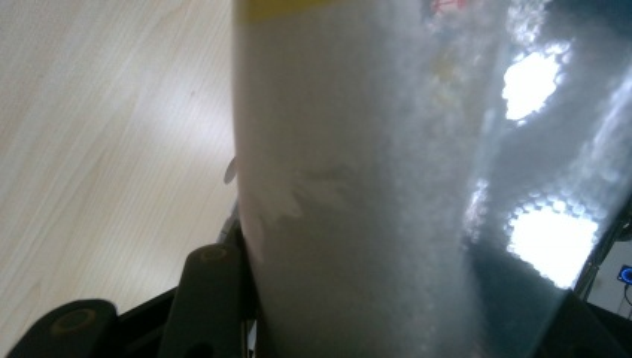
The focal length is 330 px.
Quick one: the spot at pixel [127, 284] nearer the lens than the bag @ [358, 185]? no
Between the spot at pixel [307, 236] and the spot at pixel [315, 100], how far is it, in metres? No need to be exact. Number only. 0.03
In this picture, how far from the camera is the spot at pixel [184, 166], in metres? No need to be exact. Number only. 0.35
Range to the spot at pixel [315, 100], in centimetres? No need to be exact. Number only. 6
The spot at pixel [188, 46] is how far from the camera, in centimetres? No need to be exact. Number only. 27
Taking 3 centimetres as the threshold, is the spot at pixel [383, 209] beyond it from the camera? yes
